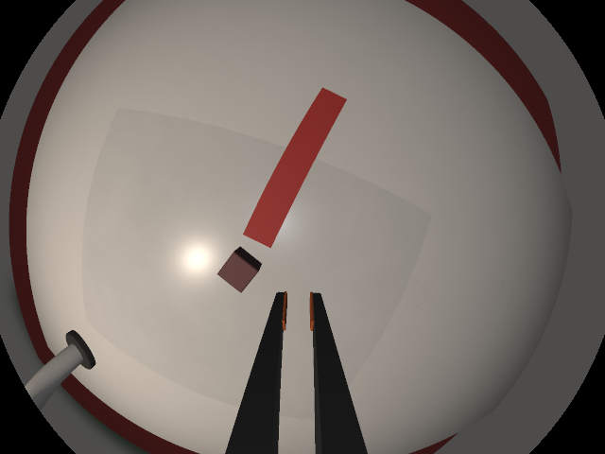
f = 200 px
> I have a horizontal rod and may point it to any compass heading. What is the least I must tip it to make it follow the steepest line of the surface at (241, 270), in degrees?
0 deg
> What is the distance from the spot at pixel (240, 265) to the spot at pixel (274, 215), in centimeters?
5.4 cm
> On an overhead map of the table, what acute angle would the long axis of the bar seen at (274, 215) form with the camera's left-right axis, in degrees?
64 deg
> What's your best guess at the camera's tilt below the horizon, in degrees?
83 deg
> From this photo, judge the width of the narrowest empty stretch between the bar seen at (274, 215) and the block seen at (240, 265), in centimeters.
1.4 cm
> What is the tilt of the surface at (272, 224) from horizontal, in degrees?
0 deg
